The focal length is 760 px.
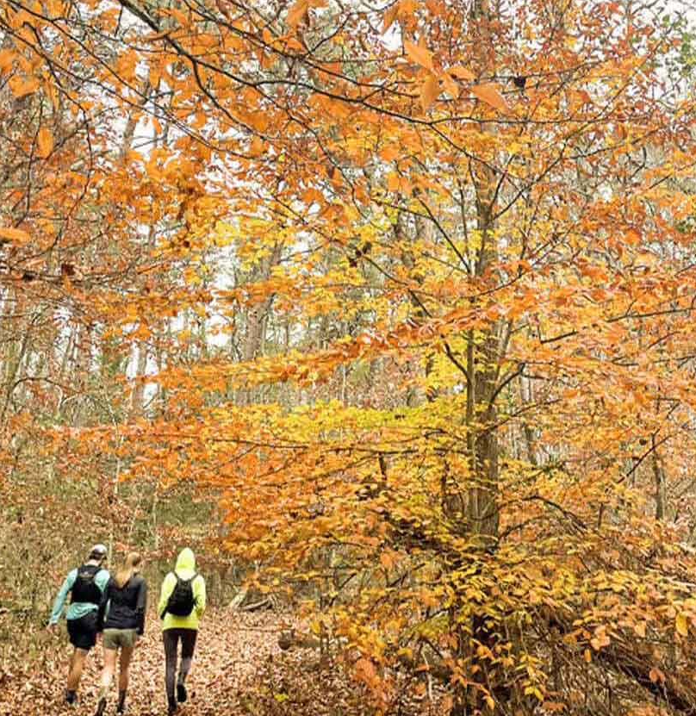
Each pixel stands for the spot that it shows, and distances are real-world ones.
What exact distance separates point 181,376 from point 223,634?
951 cm

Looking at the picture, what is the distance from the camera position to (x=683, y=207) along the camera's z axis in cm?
695

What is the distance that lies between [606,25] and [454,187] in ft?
7.80

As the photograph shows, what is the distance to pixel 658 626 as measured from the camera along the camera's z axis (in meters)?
5.60

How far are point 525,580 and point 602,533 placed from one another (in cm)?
78

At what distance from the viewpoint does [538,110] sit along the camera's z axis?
6.59m

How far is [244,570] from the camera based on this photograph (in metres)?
18.4

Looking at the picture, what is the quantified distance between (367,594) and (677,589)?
249cm

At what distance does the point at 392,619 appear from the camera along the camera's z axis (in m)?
6.09

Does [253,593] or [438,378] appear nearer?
[438,378]

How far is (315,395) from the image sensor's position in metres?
20.4

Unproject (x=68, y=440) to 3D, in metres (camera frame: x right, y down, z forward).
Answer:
(-3.53, 1.05, 9.91)

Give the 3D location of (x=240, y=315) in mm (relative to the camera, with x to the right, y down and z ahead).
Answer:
(-3013, -1204, 21767)

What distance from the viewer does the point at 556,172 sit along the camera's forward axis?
276 inches

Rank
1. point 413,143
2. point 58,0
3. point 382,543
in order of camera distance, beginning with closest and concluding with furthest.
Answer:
point 58,0 → point 413,143 → point 382,543

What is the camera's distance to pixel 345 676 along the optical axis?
9.15 meters

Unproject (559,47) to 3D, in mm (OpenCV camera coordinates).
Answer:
(2057, -3015, 7194)

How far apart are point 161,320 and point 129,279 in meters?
1.93

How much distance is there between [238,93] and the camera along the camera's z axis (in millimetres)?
3739

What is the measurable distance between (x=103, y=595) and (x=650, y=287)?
7060 millimetres

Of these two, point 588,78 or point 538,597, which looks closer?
point 538,597

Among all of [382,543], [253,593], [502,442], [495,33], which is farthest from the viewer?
[253,593]

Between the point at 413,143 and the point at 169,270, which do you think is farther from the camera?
the point at 169,270
